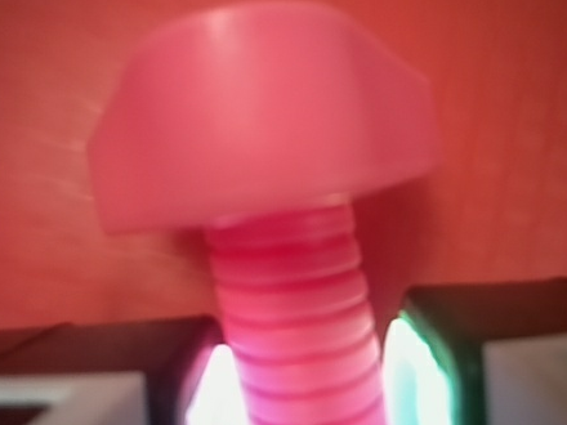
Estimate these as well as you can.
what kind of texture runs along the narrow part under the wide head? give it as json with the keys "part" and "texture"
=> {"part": "shaft", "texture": "horizontal ridges"}
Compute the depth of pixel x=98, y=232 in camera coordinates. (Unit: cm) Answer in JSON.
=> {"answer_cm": 8.3}
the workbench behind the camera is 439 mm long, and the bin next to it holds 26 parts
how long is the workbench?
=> 439 mm
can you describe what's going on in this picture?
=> it's a blurry close-up of a pink plastic piece shaped like a bolt, with a wide head at the top and a ridged shaft running down to the bottom edge. dark gripper parts with pale ends sit in the lower corners on either side of it, and there are bright glowing patches next to the shaft. the background is a reddish-orange surface.
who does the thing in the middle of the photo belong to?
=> can't tell from the photo
